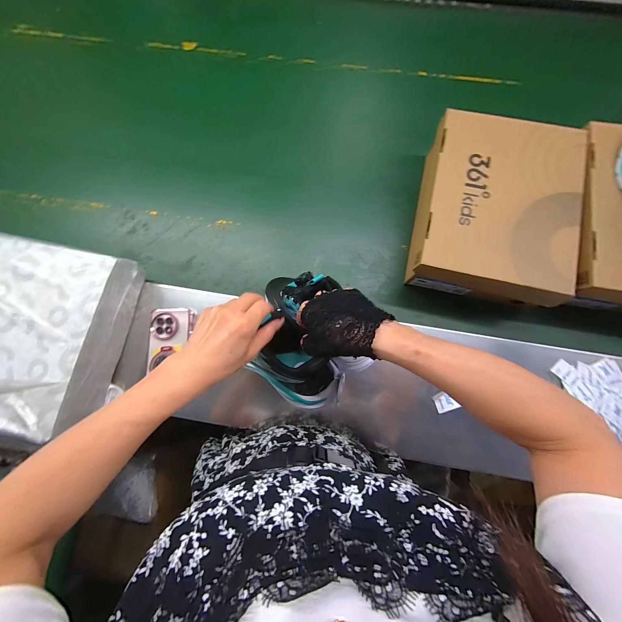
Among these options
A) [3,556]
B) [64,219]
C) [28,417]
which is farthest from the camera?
[64,219]

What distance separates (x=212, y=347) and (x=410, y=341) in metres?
0.197

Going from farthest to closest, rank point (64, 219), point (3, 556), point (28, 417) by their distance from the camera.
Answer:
1. point (64, 219)
2. point (28, 417)
3. point (3, 556)

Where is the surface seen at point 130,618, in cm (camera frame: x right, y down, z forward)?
(-10.1, 17.1, 15.1)

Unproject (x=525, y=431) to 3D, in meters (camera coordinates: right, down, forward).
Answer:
(0.188, 0.106, 0.237)

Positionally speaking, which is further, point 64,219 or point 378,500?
point 64,219

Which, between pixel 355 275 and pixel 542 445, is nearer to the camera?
pixel 542 445

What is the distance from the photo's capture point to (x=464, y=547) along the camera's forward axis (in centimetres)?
18.1

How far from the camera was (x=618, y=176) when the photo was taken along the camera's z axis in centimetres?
44.6

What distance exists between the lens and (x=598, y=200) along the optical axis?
445mm

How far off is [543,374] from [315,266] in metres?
0.478

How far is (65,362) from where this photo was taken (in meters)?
0.428

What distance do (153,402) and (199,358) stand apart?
56 mm

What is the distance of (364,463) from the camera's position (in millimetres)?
367

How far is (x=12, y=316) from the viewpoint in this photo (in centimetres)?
43.5

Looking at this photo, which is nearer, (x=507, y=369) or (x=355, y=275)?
(x=507, y=369)

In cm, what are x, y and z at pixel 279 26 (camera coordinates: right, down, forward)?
(-8.6, -78.5, 74.7)

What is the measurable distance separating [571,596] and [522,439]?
4.31 inches

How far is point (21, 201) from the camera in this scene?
59.6cm

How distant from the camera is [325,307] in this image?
11.57 inches

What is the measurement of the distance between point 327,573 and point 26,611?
0.613 ft

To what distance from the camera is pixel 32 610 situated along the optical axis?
0.169 meters

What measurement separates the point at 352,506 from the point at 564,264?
0.485 meters
